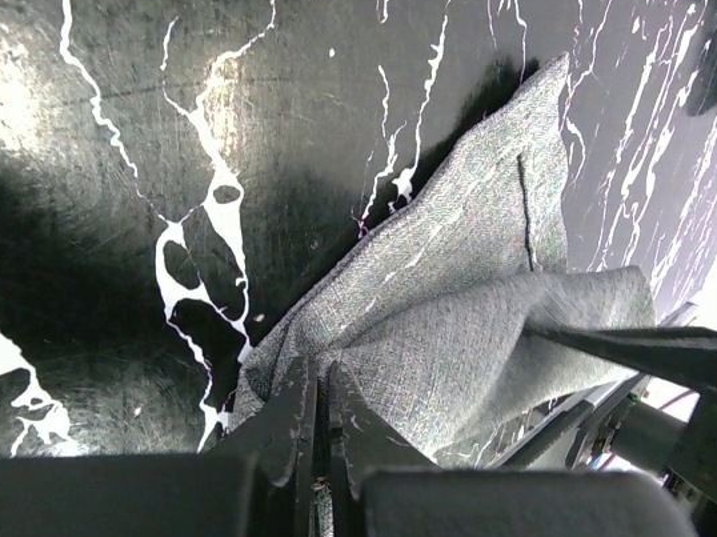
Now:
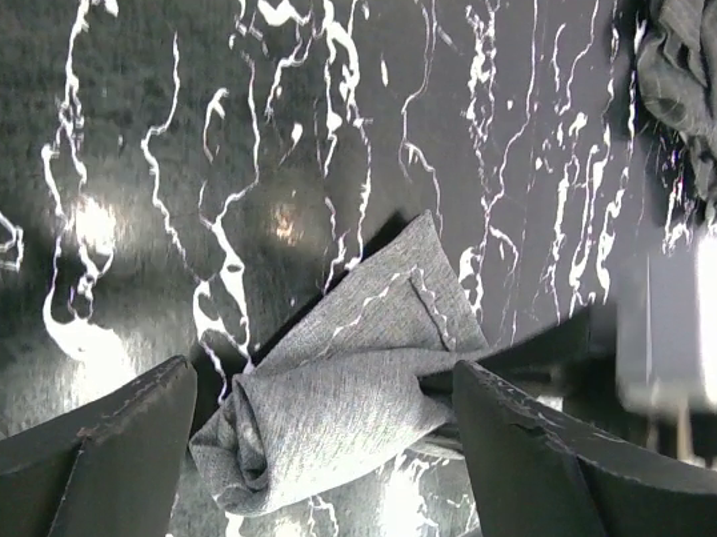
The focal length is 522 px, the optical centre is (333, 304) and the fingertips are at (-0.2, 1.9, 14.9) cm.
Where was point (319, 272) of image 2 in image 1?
[357, 194]
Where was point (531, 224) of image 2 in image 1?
[607, 115]
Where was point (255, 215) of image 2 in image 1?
[265, 93]
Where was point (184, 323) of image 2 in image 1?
[140, 296]
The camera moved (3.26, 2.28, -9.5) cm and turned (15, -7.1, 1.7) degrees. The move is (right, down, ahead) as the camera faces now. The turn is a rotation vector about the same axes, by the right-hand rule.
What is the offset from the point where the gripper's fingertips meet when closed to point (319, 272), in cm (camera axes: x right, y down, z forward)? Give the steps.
In image 1: (357, 194)
Lens distortion: small
Without the rotation = (357, 194) rotated by (-15, 7.1, -1.7) degrees = (420, 330)
Disparity in x = 420 - 319 = 101 px
Pixels from centre = 420 - 333 = 87 px
Depth = (focal length * move right - pixels from centre * move ahead) / disparity = (522 * 3.26 - 87 * (-9.5)) / 101 = (1701.72 - (-826.5)) / 101 = 2528.22 / 101 = 25.0 cm
Right of the camera = (x - centre x) * depth / focal length = (319 - 333) * 25.0 / 522 = -0.7 cm
Down from the camera = (y - centre y) * depth / focal length = (272 - 304) * 25.0 / 522 = -1.5 cm
From the fingertips = (right, down, depth) - fingertips = (-0.7, -1.5, 25.0) - (-0.2, 1.9, 14.9) = (-0.5, -3.4, 10.1) cm
If I closed now, would that point be between the fingertips? no
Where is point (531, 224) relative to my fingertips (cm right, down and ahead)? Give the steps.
In image 1: (607, 115)
Lens distortion: small
Without the rotation = (607, 115) rotated by (-15, 7.1, -1.7) degrees = (671, 242)
Disparity in x = 671 - 531 = 140 px
Pixels from centre = 671 - 333 = 338 px
Depth = (focal length * move right - pixels from centre * move ahead) / disparity = (522 * 3.26 - 338 * (-9.5)) / 140 = (1701.72 - (-3211)) / 140 = 4912.72 / 140 = 35.1 cm
Right of the camera = (x - centre x) * depth / focal length = (531 - 333) * 35.1 / 522 = 13.3 cm
Down from the camera = (y - centre y) * depth / focal length = (224 - 304) * 35.1 / 522 = -5.4 cm
From the fingertips = (right, down, depth) - fingertips = (13.3, -5.4, 35.1) - (-0.2, 1.9, 14.9) = (13.5, -7.3, 20.2) cm
If I closed now, would that point be between the fingertips? no
